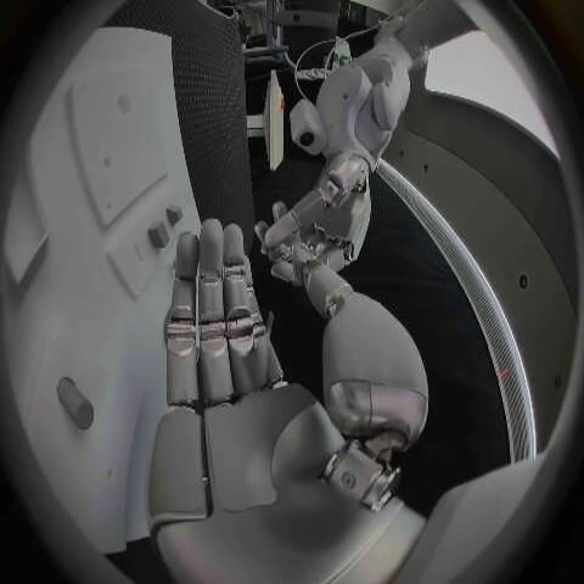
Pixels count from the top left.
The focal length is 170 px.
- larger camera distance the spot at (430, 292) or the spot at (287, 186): the spot at (287, 186)
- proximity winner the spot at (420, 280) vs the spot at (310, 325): the spot at (310, 325)
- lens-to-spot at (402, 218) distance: 1.613 m
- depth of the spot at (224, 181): 0.350 m
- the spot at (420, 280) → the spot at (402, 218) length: 0.869 m
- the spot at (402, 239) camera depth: 1.377 m
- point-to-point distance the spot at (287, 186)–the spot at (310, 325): 1.481 m
